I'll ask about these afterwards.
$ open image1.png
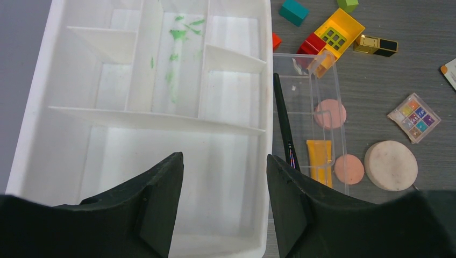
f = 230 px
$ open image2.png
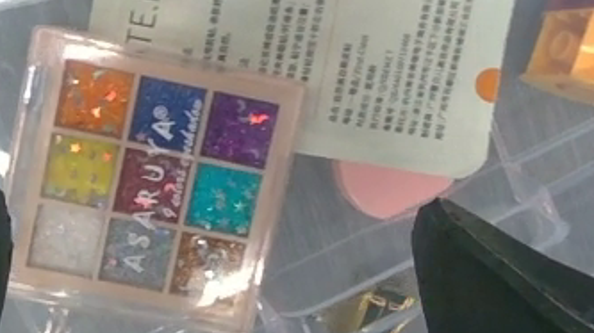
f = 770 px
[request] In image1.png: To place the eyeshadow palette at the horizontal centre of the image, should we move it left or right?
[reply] left
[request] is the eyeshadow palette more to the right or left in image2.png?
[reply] left
